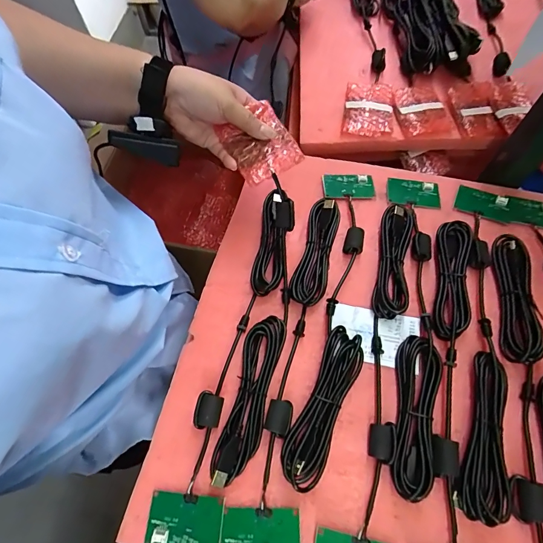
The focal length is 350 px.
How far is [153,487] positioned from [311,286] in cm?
25.5

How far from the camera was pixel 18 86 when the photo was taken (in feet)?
0.61

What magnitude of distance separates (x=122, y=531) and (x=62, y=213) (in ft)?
0.97

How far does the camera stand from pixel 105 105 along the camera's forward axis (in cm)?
34.7

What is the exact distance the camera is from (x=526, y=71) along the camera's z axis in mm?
507

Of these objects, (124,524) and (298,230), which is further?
(298,230)

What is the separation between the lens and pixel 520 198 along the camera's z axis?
0.47m

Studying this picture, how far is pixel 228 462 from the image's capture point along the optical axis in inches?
12.99

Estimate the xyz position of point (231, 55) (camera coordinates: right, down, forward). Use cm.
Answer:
(-7.2, -39.4, 63.7)

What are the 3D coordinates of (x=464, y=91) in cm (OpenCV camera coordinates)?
(30.6, -28.6, 55.4)

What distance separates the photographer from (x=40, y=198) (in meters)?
0.18

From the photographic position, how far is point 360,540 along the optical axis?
0.969ft

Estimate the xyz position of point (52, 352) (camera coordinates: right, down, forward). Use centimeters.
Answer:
(-11.4, 4.2, 18.1)

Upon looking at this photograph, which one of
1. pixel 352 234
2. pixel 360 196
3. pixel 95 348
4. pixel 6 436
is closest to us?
pixel 6 436

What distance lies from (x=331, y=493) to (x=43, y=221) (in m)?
0.32

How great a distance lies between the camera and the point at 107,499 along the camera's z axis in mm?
1024

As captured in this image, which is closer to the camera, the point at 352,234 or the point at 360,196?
the point at 352,234

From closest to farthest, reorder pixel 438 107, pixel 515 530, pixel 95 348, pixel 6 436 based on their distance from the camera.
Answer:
1. pixel 6 436
2. pixel 95 348
3. pixel 515 530
4. pixel 438 107

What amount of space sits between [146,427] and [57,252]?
1.025 feet

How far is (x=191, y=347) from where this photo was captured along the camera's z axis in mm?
386

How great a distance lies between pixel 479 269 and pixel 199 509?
1.276 feet

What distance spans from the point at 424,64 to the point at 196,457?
64.7 cm

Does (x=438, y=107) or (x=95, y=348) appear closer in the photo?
(x=95, y=348)
